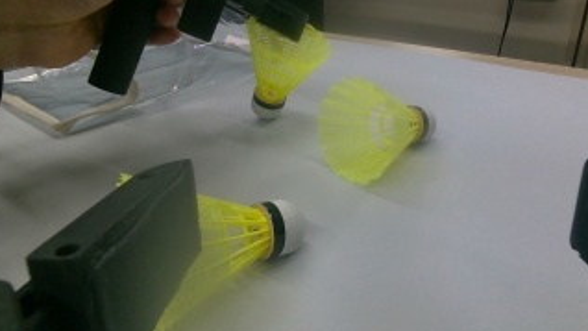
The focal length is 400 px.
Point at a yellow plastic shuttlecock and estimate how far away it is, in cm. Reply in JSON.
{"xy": [372, 124], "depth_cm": 27.0}
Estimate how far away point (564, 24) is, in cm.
130.7
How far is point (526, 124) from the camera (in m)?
0.309
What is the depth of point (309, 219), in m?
0.220
